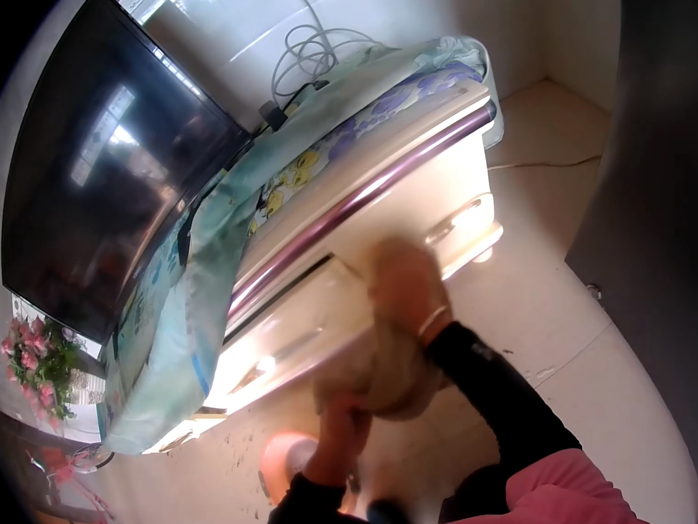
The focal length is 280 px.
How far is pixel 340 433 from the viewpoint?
0.278m

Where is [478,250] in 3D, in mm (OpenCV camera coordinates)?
(271, -25, 547)

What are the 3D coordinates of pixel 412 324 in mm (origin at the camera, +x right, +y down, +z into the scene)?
(80, 80, 350)

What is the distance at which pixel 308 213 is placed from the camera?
0.325 metres

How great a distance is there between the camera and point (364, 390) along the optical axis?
29.9 centimetres

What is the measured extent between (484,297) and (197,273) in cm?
58.8

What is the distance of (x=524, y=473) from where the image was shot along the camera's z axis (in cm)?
16.1

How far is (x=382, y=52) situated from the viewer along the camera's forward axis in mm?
405

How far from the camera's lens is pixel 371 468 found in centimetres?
56.0

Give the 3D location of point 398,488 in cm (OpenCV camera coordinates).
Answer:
(9.4, 54.6, 50.6)

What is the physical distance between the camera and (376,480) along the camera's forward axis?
1.761 feet

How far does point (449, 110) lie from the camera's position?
28.3 centimetres

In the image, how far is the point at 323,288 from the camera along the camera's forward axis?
1.643 ft
